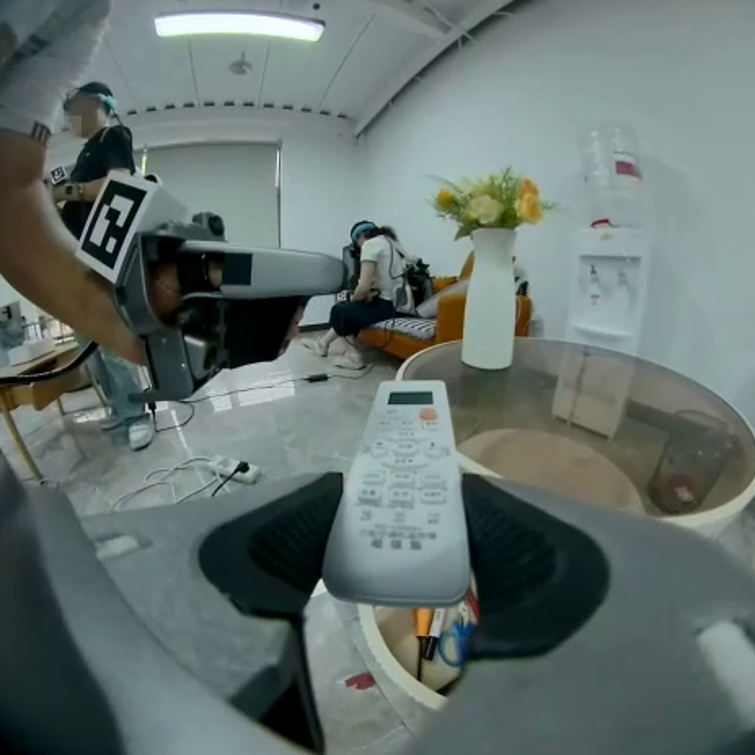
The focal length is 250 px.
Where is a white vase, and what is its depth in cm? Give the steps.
Location: (490, 320)
Edge pixels: (467, 296), (515, 300)
Size in pixels = sqrt((515 - 467)^2 + (300 - 296)^2) = 48 px
Physical size: about 8.1 cm
Depth = focal length * physical size / size in pixels = 250 * 8.1 / 48 = 42.2 cm
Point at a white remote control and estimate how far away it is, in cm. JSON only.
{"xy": [395, 548], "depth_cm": 7.4}
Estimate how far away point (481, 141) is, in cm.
143.6
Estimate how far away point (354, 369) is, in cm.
177.3
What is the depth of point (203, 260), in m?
0.120
